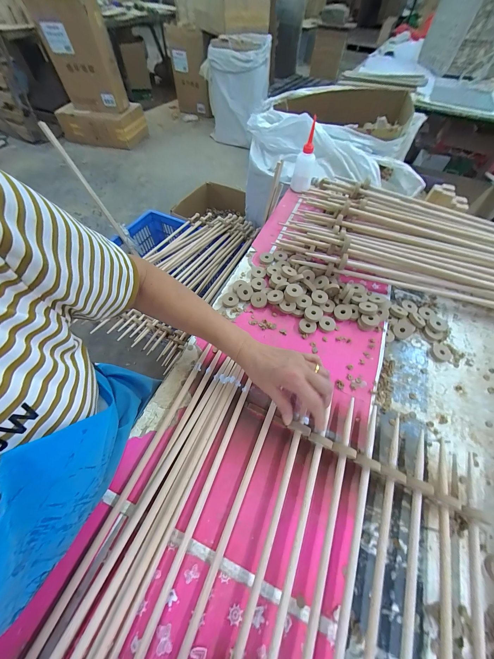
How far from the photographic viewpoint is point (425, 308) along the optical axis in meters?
0.491

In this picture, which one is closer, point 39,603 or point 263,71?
point 39,603

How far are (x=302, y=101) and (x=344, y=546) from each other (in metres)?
1.360

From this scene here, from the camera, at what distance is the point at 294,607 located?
267 mm

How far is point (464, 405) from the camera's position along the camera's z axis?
1.301 ft

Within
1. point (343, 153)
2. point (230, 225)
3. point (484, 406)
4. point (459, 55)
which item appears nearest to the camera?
point (484, 406)

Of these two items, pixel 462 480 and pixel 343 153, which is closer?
pixel 462 480

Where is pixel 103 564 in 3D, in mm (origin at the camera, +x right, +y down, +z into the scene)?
(-177, 290, 277)

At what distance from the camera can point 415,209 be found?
1.727 feet

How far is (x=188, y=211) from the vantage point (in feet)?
5.013

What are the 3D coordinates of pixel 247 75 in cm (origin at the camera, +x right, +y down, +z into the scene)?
(0.7, -212.7, 188.0)

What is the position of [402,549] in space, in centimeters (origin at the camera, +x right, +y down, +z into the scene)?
(20.7, 29.3, 29.9)

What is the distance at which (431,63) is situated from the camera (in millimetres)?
1288

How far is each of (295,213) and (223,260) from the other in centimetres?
37.8

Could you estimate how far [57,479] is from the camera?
19.8 centimetres

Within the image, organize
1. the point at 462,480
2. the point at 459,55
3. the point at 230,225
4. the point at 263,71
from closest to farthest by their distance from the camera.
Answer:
the point at 462,480
the point at 230,225
the point at 459,55
the point at 263,71

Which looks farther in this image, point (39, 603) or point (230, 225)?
point (230, 225)

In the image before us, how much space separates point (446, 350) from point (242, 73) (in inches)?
104.93

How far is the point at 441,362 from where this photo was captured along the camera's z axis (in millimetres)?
437

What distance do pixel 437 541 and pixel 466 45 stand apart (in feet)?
6.778

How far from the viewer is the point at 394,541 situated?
30.3 centimetres

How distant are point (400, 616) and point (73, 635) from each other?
0.374 m

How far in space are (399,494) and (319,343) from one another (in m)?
0.256
